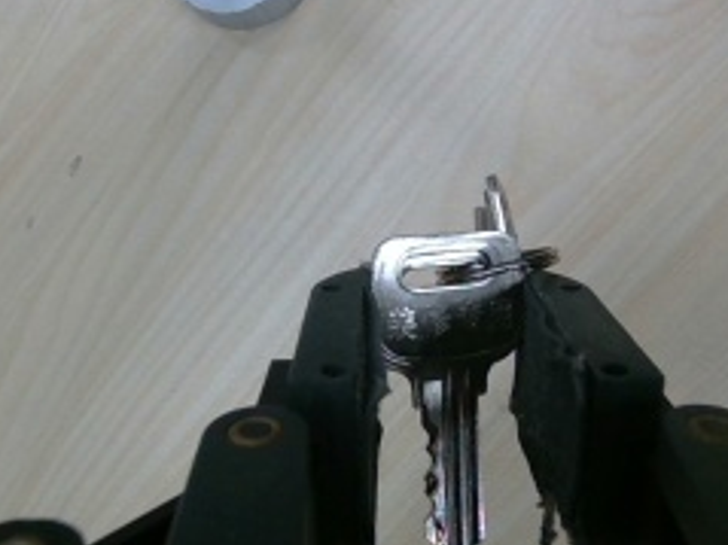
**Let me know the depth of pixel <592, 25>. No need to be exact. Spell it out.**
two hundred thirty-six millimetres

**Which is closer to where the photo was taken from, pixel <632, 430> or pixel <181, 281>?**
pixel <632, 430>

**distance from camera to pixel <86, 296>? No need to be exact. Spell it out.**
two hundred eighty-three millimetres

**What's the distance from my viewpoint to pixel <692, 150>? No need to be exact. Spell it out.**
two hundred twenty-eight millimetres

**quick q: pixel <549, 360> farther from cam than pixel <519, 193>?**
no

